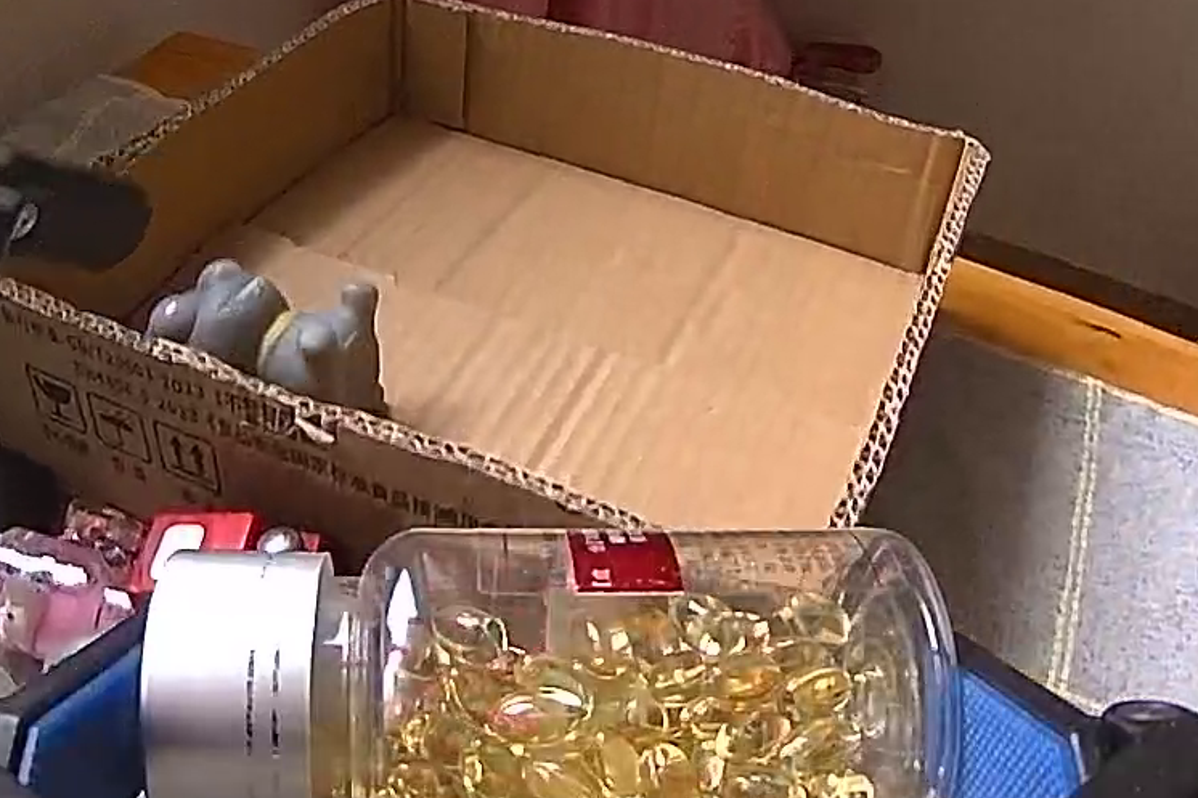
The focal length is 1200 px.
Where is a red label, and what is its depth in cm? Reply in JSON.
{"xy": [604, 557], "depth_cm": 12.5}
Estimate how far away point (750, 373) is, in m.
0.400
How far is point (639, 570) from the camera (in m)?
0.123
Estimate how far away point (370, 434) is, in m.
0.268
